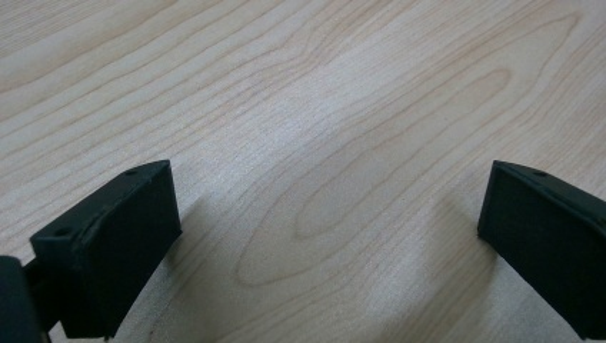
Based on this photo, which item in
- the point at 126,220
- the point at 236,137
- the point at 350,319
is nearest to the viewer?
the point at 126,220

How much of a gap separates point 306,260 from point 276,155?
0.037m

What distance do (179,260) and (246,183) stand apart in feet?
0.101

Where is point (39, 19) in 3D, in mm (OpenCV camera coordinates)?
(-112, -65, 131)

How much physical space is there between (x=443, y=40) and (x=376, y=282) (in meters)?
0.101

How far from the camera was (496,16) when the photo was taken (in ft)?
0.439

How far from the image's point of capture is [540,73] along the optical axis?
0.121 meters

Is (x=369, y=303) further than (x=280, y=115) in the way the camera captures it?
No

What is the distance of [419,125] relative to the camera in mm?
112

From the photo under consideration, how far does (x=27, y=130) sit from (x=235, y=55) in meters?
0.079

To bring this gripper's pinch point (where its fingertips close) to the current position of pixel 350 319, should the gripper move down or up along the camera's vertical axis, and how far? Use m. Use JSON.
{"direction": "down", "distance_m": 0.034}

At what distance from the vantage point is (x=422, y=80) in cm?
12.0

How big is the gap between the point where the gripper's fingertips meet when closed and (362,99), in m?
0.037

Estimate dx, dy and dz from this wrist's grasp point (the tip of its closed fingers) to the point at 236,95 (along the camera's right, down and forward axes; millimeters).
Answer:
(-35, -36, 3)

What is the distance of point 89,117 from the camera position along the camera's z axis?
11.2 centimetres

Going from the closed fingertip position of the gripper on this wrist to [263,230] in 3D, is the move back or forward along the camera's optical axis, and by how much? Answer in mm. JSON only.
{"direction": "back", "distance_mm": 17}

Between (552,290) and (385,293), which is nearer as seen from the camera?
(552,290)

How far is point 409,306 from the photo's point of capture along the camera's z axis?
8.8 cm

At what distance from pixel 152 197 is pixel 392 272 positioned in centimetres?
6.9

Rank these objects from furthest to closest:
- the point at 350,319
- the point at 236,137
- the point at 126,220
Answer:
1. the point at 236,137
2. the point at 350,319
3. the point at 126,220

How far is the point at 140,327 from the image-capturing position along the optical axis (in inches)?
3.36

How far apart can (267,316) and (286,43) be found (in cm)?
10.1

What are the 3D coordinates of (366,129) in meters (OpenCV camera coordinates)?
(0.023, -0.015, 0.111)

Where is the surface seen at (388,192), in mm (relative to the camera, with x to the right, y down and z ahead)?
(28, 7, 101)

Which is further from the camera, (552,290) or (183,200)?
(183,200)

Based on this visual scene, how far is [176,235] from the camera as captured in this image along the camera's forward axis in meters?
0.090

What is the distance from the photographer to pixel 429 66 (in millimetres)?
122
